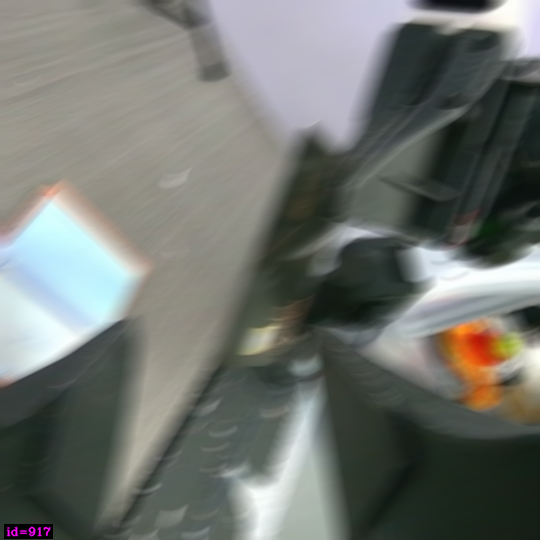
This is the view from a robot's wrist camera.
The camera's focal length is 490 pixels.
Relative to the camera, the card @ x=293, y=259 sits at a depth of 0.179 m.
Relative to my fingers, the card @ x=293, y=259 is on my right.
